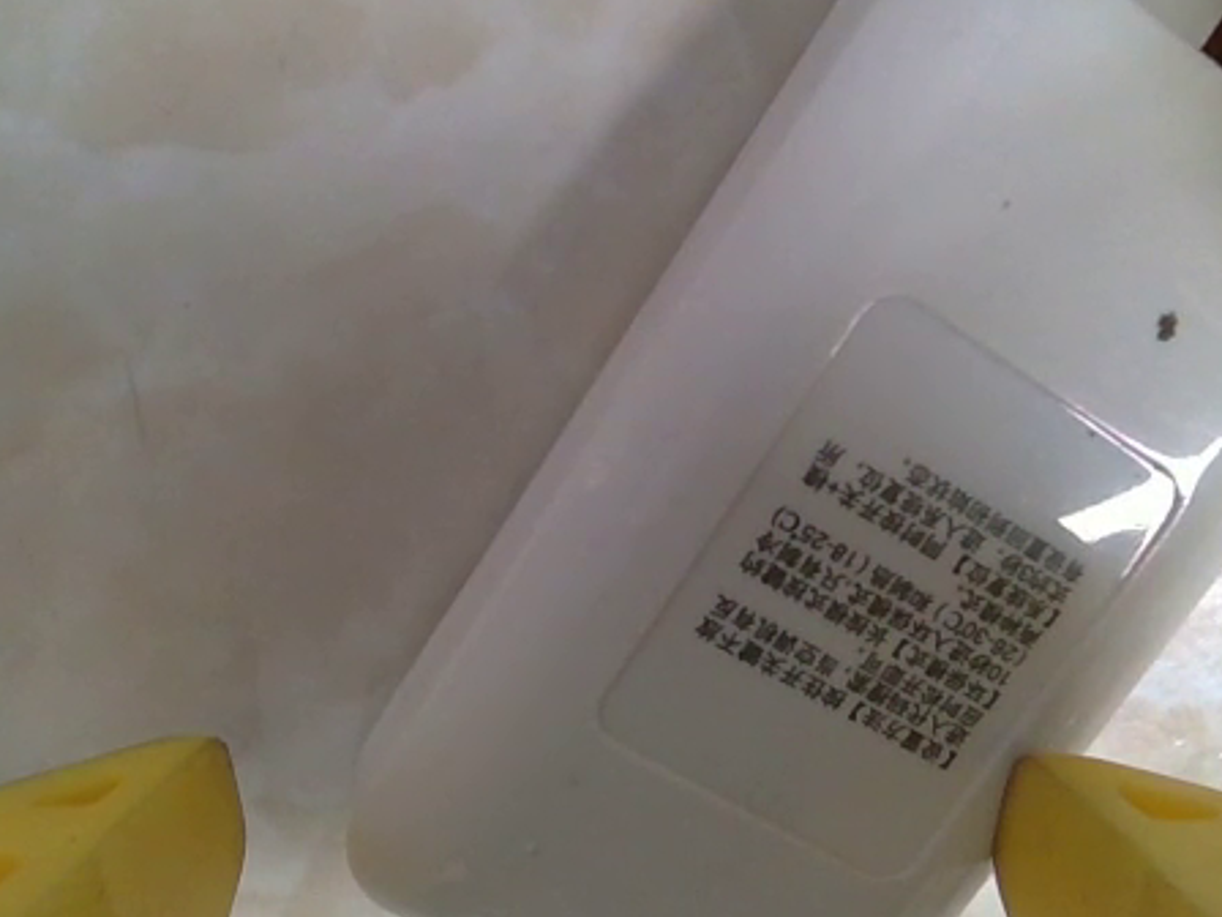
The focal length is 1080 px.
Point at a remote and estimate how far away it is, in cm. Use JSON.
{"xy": [849, 536], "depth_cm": 8.3}
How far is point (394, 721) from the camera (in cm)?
9.5
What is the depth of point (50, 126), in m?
0.090
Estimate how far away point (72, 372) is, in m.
0.094
